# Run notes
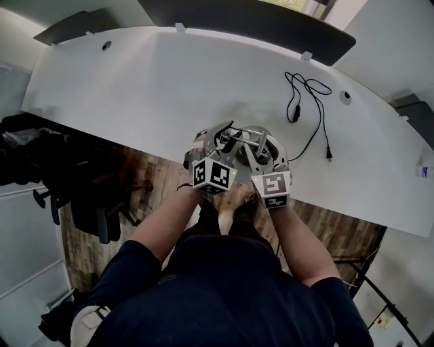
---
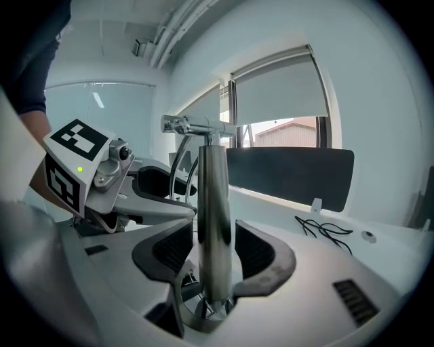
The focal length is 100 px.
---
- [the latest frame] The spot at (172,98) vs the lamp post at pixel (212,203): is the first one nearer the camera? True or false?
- False
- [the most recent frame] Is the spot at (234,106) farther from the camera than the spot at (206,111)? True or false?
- False
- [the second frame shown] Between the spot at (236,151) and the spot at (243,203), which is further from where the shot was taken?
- The spot at (236,151)
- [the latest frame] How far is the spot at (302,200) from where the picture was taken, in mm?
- 351 millimetres
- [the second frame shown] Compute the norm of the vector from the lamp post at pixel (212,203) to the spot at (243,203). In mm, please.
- 415 millimetres
